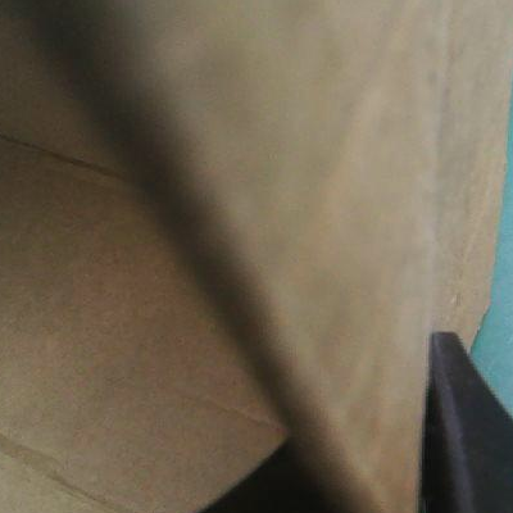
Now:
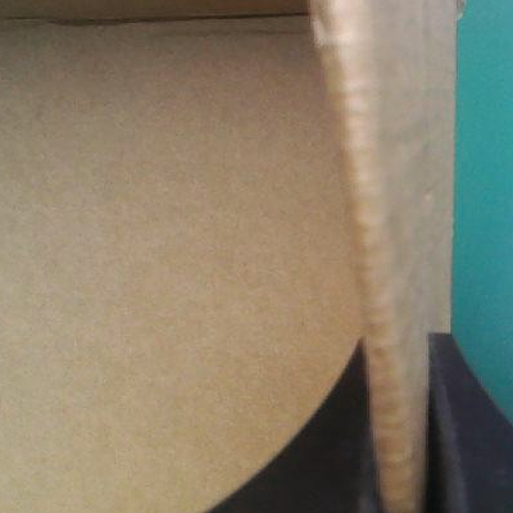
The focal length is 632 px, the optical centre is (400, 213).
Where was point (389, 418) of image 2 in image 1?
moved
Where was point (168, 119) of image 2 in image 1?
out of view
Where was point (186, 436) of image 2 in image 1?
out of view
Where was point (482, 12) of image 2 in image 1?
out of view
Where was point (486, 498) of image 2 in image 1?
on the gripper
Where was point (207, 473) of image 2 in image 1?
out of view
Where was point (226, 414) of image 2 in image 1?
out of view
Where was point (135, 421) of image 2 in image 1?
out of view
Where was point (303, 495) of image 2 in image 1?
on the gripper
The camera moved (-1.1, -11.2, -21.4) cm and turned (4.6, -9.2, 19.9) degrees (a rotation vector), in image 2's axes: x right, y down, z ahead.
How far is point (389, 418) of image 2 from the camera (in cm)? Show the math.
In image 1: it moved, so can't triangulate
Depth by eye ~ 8.7 cm
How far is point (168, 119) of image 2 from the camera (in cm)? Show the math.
In image 1: out of view, so can't triangulate
Depth by eye ~ 17.8 cm
